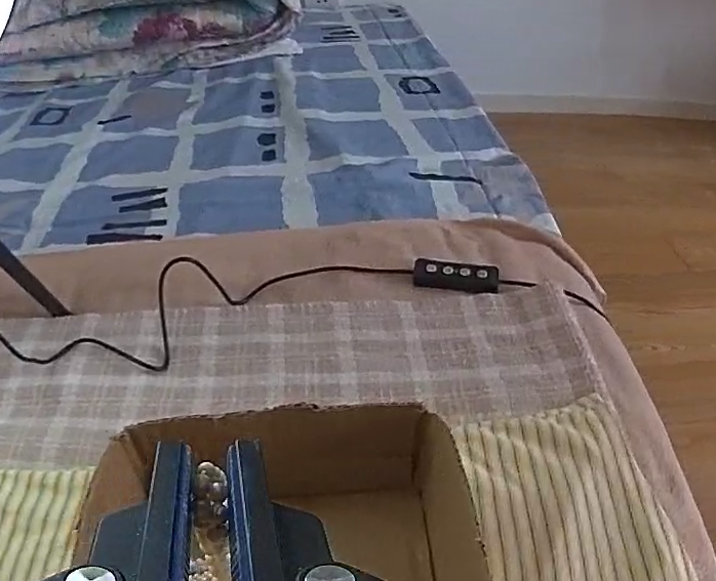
What depth does the camera see the surface at 343,158 at? 28.0 in
Let me know the depth of the surface at 428,425. 12.1 in
Give the depth of the surface at 22,471 relative to the camera. 13.0 in
Depth order question: does the surface at 394,50 come after the surface at 5,347 going away from the camera? (yes/no) Yes
What is the depth value of the surface at 70,39? 37.2 in
What is the distance between the camera and the surface at 269,52? 41.5 in
